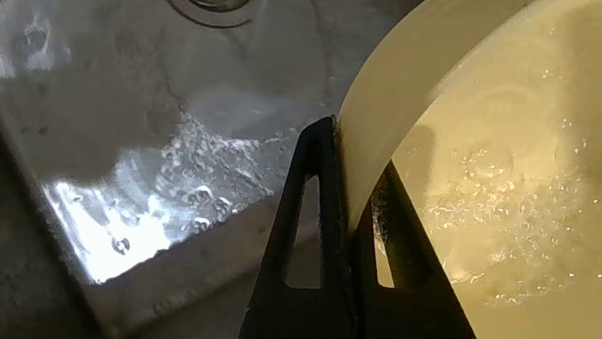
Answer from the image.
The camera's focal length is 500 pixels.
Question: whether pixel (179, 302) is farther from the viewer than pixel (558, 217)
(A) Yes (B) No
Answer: (A)

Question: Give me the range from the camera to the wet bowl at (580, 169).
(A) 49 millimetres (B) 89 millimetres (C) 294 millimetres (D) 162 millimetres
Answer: (D)

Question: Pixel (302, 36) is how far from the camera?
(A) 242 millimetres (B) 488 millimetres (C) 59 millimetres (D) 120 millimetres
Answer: (B)

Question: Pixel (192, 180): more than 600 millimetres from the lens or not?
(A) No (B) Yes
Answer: (A)

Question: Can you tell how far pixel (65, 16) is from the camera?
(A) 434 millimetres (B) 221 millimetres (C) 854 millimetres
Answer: (A)

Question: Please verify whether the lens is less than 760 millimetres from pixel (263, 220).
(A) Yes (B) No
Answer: (A)

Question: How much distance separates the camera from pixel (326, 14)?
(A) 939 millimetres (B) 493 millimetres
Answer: (B)

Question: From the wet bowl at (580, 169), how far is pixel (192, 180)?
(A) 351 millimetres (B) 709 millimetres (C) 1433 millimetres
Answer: (A)

